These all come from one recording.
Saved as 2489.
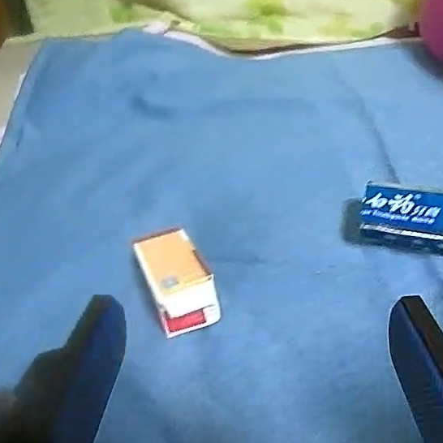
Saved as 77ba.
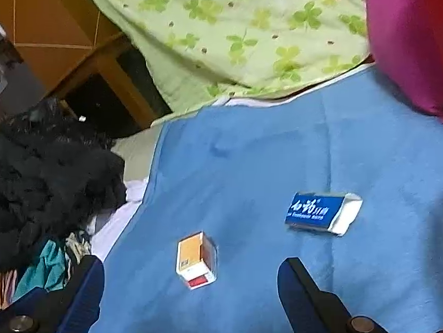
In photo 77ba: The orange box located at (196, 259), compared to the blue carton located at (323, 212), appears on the left side in the image.
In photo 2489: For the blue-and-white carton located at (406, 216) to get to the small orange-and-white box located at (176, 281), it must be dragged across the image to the left.
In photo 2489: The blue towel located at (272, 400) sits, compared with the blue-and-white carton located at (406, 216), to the left in the photo.
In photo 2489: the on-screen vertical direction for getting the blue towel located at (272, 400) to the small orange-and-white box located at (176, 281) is up
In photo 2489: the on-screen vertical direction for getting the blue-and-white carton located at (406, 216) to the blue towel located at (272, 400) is down
